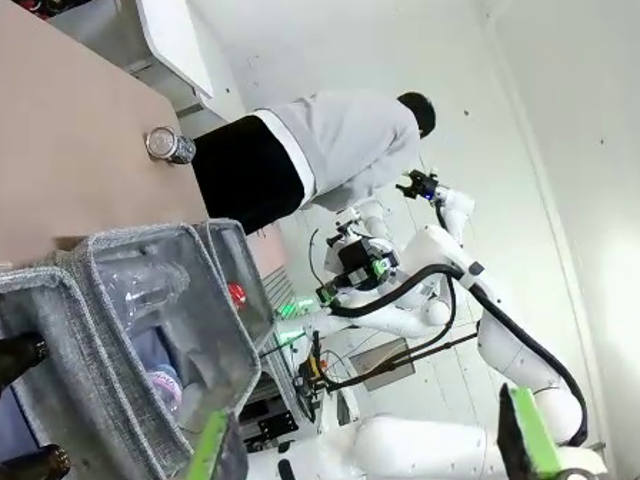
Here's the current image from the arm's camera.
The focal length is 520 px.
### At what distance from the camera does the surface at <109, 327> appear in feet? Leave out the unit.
1.3

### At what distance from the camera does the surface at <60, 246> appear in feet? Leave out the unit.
1.6

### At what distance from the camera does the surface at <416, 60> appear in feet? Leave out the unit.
12.8

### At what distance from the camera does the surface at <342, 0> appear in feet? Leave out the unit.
10.9

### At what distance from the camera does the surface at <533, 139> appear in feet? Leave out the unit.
12.8

